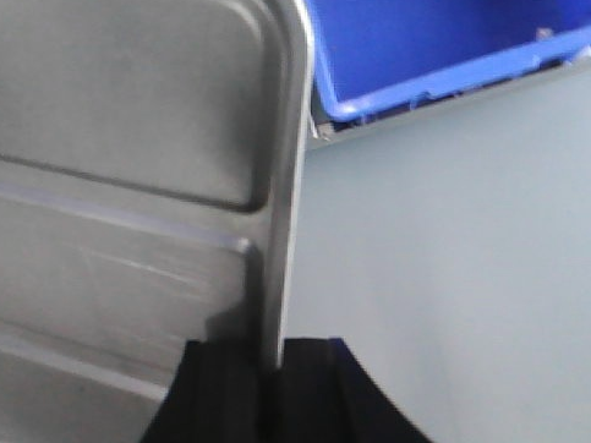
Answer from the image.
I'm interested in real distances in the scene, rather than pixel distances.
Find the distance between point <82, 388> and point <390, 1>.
Measured in 3D, the distance from point <82, 388> to point <390, 1> is 0.756 meters.
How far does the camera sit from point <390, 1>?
The estimated depth of point <390, 1> from the camera is 0.806 meters.
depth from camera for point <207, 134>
From the viewpoint of this photo, point <207, 134> is 0.115 meters away.
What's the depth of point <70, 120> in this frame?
The distance between the camera and point <70, 120> comes out to 0.116 meters.
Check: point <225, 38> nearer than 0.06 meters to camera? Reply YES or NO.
NO
